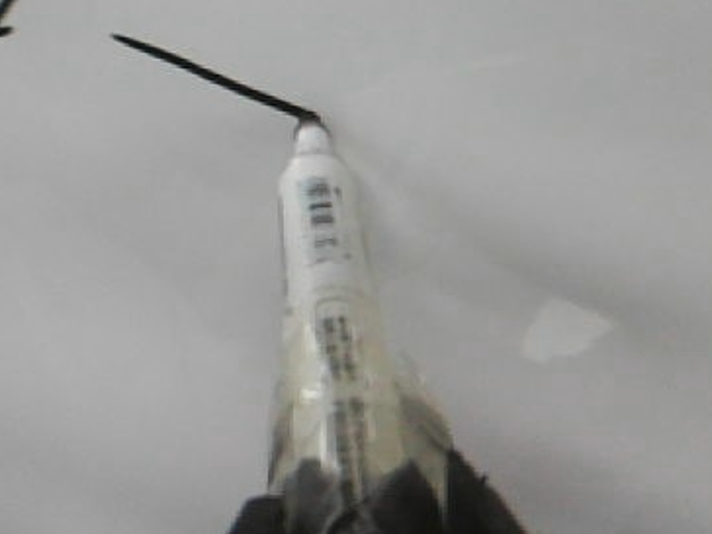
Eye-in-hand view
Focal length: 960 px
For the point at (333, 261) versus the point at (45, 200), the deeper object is the point at (45, 200).
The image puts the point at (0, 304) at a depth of 28.2 cm.
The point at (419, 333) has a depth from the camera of 23.5 cm.
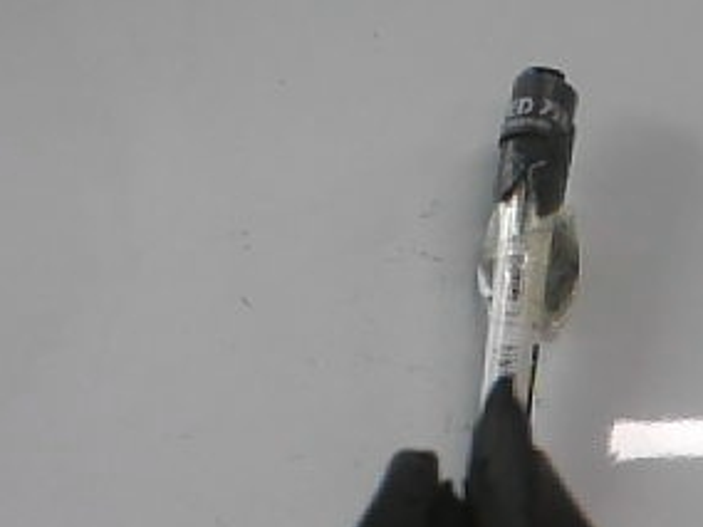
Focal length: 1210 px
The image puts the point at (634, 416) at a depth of 34.9 cm.
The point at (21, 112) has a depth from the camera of 39.4 cm.
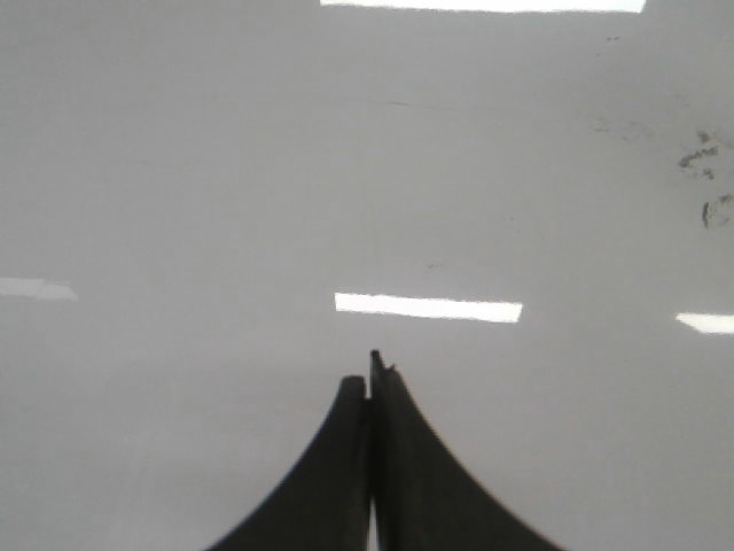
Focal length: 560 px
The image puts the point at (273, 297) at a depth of 33.0 cm.
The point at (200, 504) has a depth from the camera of 31.5 cm.
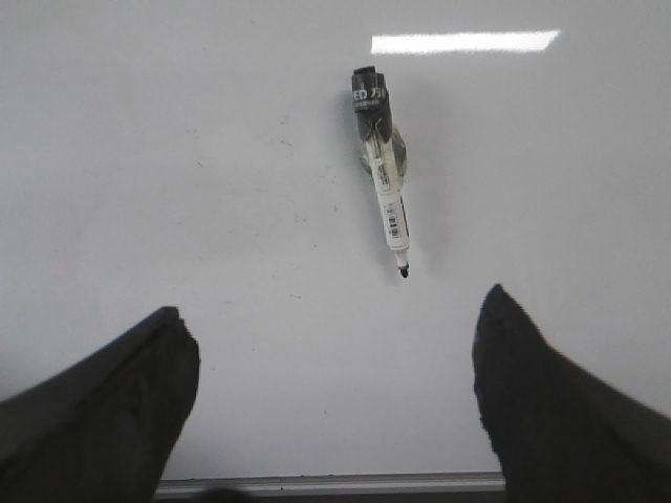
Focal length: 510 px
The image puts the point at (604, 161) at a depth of 33.5 cm.
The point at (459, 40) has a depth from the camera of 31.2 cm.
